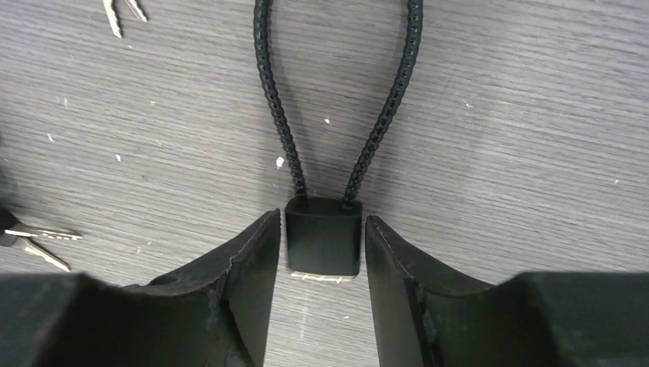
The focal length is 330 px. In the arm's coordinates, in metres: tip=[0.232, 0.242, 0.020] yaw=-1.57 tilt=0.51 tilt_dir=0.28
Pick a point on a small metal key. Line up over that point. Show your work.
Small metal key: pixel (19, 233)
Spot straight below the gripper: (319, 221)
Error right in the picture ≈ -0.174 m
Error up in the picture ≈ -0.024 m
Picture right, in the arm's axes = (cos(yaw), sin(yaw)) = (cos(-1.57), sin(-1.57)) = (0.001, -1.000)
Picture up, in the arm's axes = (-sin(yaw), cos(yaw)) = (1.000, 0.001)
Move = error right * picture right + error up * picture up = -0.174 * (0.001, -1.000) + (-0.024) * (1.000, 0.001) = (-0.024, 0.174) m
New position = tip + move = (0.232, 0.242) + (-0.024, 0.174) = (0.208, 0.416) m
Distance to move = sqrt((-0.024)^2 + 0.174^2) = 0.176 m
Lined up already (within 0.02 m)? 0.176 >= 0.02, so no
